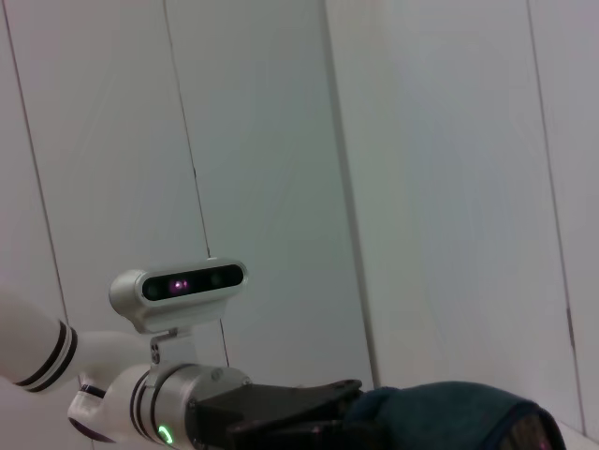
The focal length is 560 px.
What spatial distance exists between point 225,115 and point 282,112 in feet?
0.447

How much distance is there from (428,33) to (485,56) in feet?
0.480

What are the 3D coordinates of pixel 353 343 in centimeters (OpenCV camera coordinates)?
(11.9, 29.5, 143.5)

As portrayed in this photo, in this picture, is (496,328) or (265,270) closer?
(496,328)

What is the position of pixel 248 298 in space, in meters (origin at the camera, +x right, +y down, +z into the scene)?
(-0.144, 0.179, 1.416)

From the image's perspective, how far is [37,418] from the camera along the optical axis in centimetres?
142.8

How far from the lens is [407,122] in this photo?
36.51 inches

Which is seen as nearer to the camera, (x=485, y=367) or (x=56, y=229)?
(x=485, y=367)

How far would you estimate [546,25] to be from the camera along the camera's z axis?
56.5 cm

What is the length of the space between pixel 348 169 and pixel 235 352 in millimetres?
539

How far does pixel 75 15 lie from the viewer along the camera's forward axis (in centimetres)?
130.4

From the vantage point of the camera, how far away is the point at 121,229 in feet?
4.531

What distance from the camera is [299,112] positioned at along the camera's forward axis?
1.355 meters

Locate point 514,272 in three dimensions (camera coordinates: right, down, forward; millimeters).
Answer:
(257, 56, 703)

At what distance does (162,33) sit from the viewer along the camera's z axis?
1.318m

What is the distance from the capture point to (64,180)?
53.50 inches

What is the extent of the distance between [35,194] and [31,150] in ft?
0.340

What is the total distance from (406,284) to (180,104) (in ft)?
2.246

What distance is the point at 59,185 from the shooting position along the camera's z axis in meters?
1.360

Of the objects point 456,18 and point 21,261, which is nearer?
point 456,18

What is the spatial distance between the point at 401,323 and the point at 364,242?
0.740 feet
